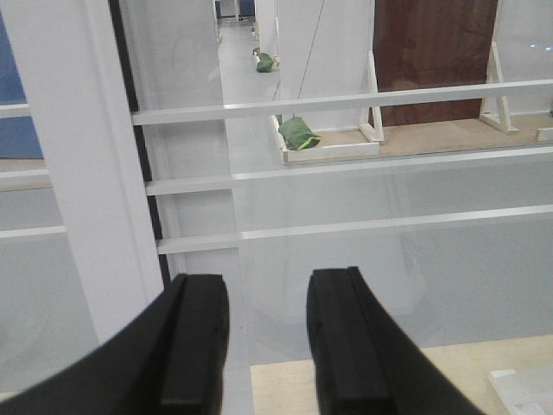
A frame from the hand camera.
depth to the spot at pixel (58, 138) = 0.357 m
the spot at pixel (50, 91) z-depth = 0.340 m
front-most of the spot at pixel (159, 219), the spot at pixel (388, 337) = the spot at pixel (388, 337)
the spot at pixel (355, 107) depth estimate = 0.373 m
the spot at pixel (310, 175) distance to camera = 0.401 m
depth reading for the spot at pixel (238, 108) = 0.376 m
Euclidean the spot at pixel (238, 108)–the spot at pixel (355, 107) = 0.102 m
